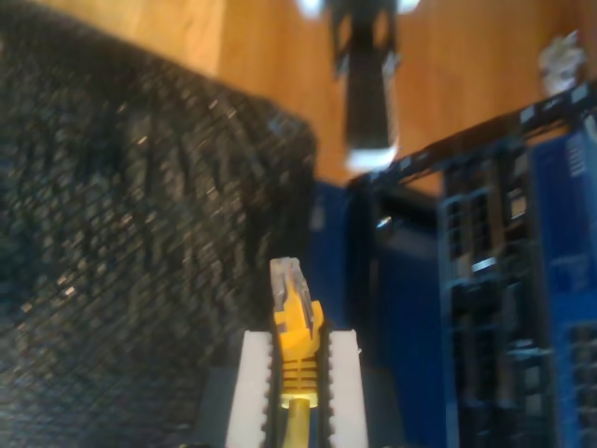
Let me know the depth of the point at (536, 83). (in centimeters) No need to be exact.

roughly 266 centimeters

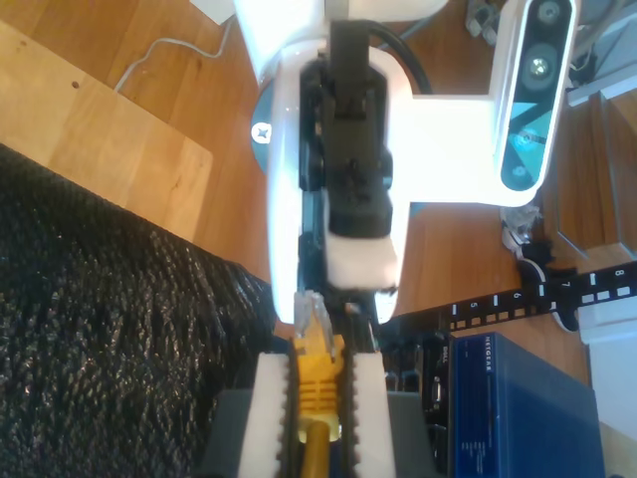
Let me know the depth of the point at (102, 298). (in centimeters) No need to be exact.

roughly 51 centimeters

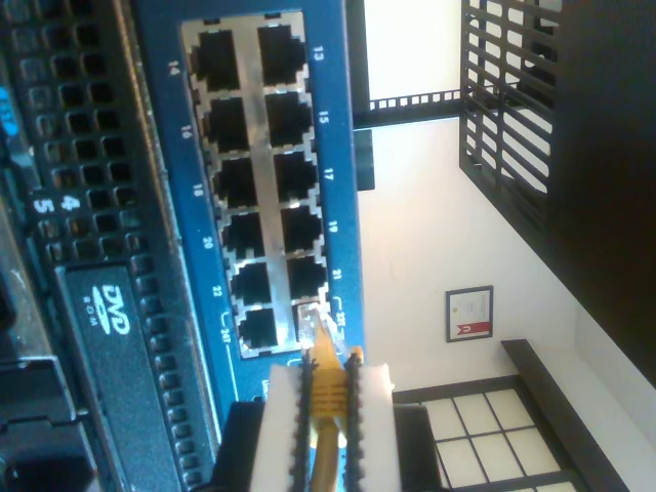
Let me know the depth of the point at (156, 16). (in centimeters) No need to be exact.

roughly 13 centimeters

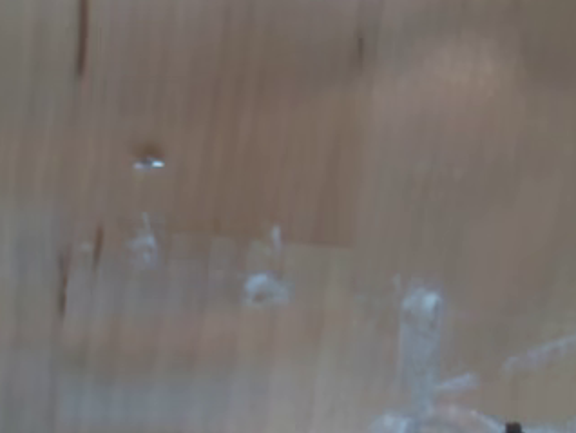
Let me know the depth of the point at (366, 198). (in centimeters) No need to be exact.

roughly 17 centimeters

